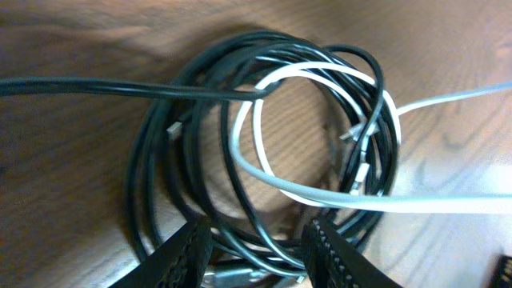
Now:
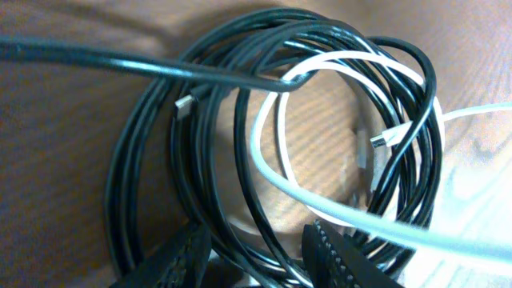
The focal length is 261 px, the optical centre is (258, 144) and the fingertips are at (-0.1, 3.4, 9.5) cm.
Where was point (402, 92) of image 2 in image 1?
[359, 93]
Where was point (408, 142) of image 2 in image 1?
[366, 134]
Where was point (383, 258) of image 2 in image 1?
[351, 232]
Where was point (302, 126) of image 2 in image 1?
[285, 127]
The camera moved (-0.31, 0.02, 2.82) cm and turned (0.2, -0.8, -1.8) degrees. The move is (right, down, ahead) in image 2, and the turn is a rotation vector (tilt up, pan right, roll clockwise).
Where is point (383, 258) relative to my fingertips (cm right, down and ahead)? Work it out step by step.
Same point in image 1: (351, 232)
Lens distortion: small
Corrected for the turn = (351, 232) rotated by (-0.2, 0.8, 1.8) degrees = (352, 236)
Shift in x = 352 - 383 = -31 px
Pixels from centre = 352 - 258 = 94 px
Depth = (focal length * move right - pixels from centre * move ahead) / shift = (261 * (-0.31) - 94 * 2.82) / (-31) = (-80.91 - 265.08) / (-31) = -345.99 / (-31) = 11.2 cm
Right of the camera ≈ 5.5 cm
Down from the camera ≈ 5.0 cm
Offset = (right, down, depth) - fingertips = (5.5, 5.0, 11.2) - (-0.1, 3.4, 9.5) = (5.6, 1.6, 1.7) cm
Between the fingers? no
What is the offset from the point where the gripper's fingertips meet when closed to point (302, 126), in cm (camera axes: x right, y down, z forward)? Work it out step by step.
Same point in image 1: (285, 127)
Lens distortion: small
Corrected for the turn = (285, 127) rotated by (-0.2, 0.8, 1.8) degrees = (289, 129)
Shift in x = 289 - 302 = -13 px
Pixels from centre = 289 - 258 = 31 px
Depth = (focal length * move right - pixels from centre * move ahead) / shift = (261 * (-0.31) - 31 * 2.82) / (-13) = (-80.91 - 87.42) / (-13) = -168.33 / (-13) = 12.9 cm
Right of the camera = (x - centre x) * depth / focal length = (302 - 258) * 12.9 / 261 = 2.2 cm
Down from the camera = (y - centre y) * depth / focal length = (126 - 144) * 12.9 / 261 = -0.9 cm
Offset = (right, down, depth) - fingertips = (2.2, -0.9, 12.9) - (-0.1, 3.4, 9.5) = (2.3, -4.3, 3.4) cm
Between the fingers? no
